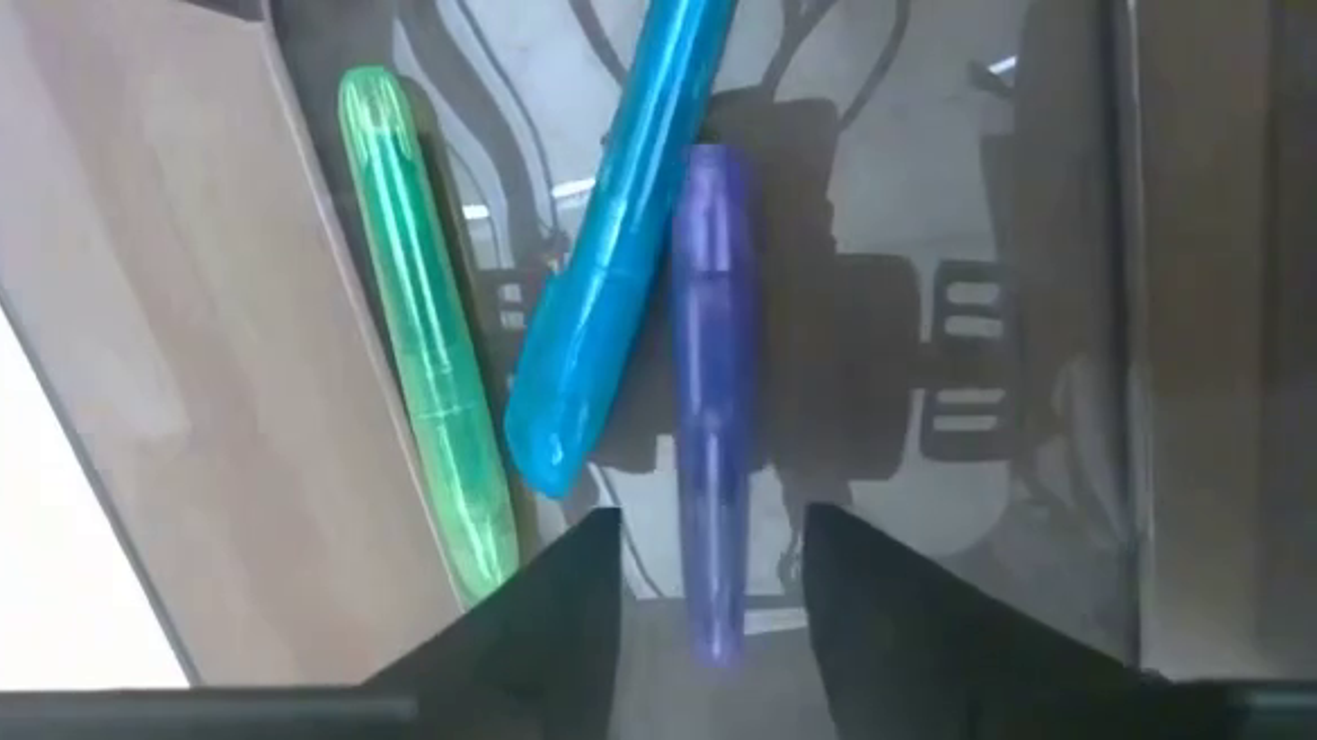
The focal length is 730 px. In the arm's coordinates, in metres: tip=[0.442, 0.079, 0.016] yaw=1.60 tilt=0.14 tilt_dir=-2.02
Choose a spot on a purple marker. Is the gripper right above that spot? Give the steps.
Purple marker: at (711, 384)
Spot straight below the gripper: (722, 522)
Offset right in the picture ~ -0.002 m
Offset up in the picture ~ 0.022 m
Picture right, in the arm's axes = (cos(yaw), sin(yaw)) = (cos(1.60), sin(1.60)) = (-0.029, 1.000)
Picture up, in the arm's axes = (-sin(yaw), cos(yaw)) = (-1.000, -0.029)
Move = offset right * picture right + offset up * picture up = -0.002 * (-0.029, 1.000) + 0.022 * (-1.000, -0.029) = (-0.022, -0.003) m
Goal = tip + move = (0.442, 0.079) + (-0.022, -0.003) = (0.420, 0.076) m
Distance to move = sqrt((-0.022)**2 + (-0.003)**2) = 0.022 m
Lined up (within 0.02 m)? 0.022 >= 0.02, so no
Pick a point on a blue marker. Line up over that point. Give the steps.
Blue marker: at (610, 249)
Spot straight below the gripper: (722, 522)
Offset right in the picture ~ -0.018 m
Offset up in the picture ~ 0.042 m
Picture right, in the arm's axes = (cos(yaw), sin(yaw)) = (cos(1.60), sin(1.60)) = (-0.029, 1.000)
Picture up, in the arm's axes = (-sin(yaw), cos(yaw)) = (-1.000, -0.029)
Move = offset right * picture right + offset up * picture up = -0.018 * (-0.029, 1.000) + 0.042 * (-1.000, -0.029) = (-0.041, -0.019) m
Goal = tip + move = (0.442, 0.079) + (-0.041, -0.019) = (0.401, 0.060) m
Distance to move = sqrt((-0.041)**2 + (-0.019)**2) = 0.045 m
Lined up already (within 0.02 m)? 0.045 >= 0.02, so no
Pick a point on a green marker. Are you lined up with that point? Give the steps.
Green marker: at (422, 362)
Spot straight below the gripper: (722, 522)
Offset right in the picture ~ -0.047 m
Offset up in the picture ~ 0.023 m
Picture right, in the arm's axes = (cos(yaw), sin(yaw)) = (cos(1.60), sin(1.60)) = (-0.029, 1.000)
Picture up, in the arm's axes = (-sin(yaw), cos(yaw)) = (-1.000, -0.029)
Move = offset right * picture right + offset up * picture up = -0.047 * (-0.029, 1.000) + 0.023 * (-1.000, -0.029) = (-0.022, -0.048) m
Goal = tip + move = (0.442, 0.079) + (-0.022, -0.048) = (0.420, 0.031) m
Distance to move = sqrt((-0.022)**2 + (-0.048)**2) = 0.053 m
Lined up (within 0.02 m)? 0.053 >= 0.02, so no
